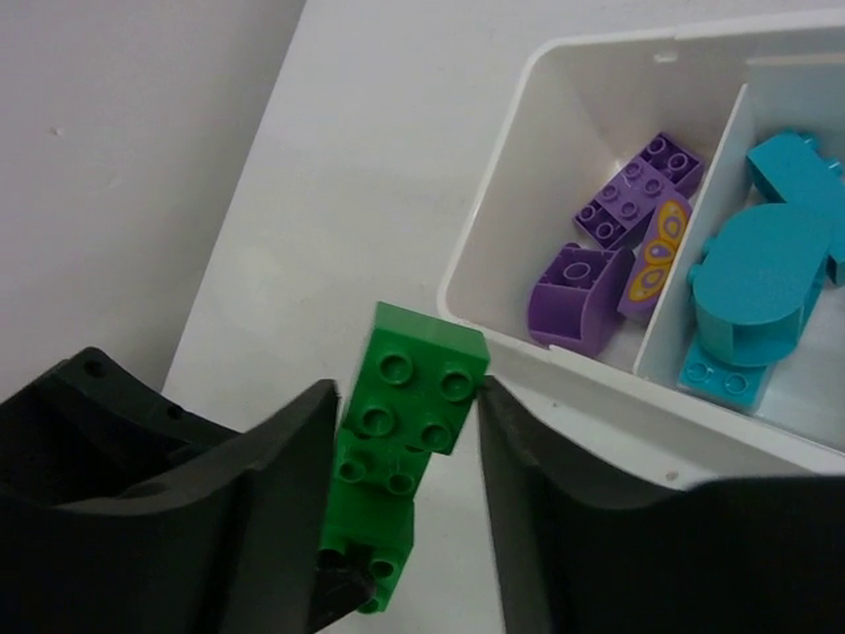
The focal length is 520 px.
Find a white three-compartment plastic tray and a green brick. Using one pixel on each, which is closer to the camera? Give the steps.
White three-compartment plastic tray: at (717, 85), depth ≈ 21.6 cm
Green brick: at (424, 363), depth ≈ 13.7 cm
Depths: 13.7 < 21.6
Closer to the camera: green brick
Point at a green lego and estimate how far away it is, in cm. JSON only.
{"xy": [367, 531], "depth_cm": 15.2}
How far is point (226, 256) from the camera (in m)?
0.582
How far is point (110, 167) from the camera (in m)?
0.571
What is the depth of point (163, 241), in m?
0.634
